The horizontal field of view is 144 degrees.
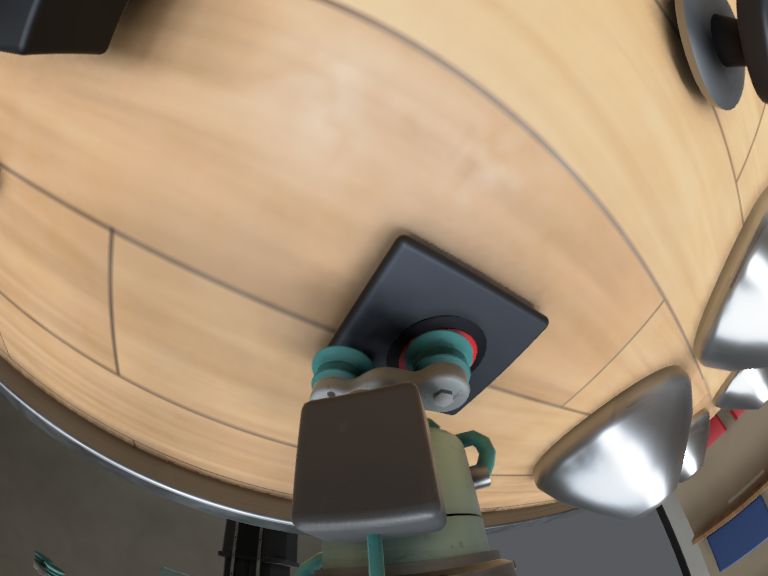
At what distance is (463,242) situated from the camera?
0.133m

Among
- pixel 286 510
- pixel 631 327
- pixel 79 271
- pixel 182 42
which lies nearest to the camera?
pixel 182 42

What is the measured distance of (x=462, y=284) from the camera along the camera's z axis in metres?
0.128

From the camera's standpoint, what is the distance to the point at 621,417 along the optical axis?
22.1cm

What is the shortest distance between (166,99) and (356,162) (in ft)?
0.285

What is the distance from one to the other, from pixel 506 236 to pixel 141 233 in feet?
0.578

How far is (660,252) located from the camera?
146 millimetres

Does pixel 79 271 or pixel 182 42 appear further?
pixel 79 271

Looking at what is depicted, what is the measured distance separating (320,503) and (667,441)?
363 mm

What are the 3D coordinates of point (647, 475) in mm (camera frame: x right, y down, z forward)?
(279, 199, 191)

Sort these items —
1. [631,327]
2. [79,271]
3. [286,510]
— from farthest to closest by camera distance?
[286,510]
[631,327]
[79,271]

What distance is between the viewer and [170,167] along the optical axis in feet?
0.330

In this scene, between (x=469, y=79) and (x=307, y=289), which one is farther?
(x=307, y=289)

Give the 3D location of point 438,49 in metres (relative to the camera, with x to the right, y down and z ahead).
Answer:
(0.020, -0.089, 0.088)

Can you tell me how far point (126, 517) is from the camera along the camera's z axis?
159.1 cm

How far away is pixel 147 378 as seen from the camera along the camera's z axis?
0.168 m

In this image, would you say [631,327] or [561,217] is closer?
[561,217]

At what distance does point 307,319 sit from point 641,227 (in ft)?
0.658

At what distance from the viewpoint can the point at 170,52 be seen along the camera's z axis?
7.4 cm

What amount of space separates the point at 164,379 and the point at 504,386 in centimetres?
24.0

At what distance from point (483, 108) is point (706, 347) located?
356 millimetres

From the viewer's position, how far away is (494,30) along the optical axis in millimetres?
83

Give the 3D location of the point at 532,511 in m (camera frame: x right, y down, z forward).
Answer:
(0.294, 0.442, 0.438)
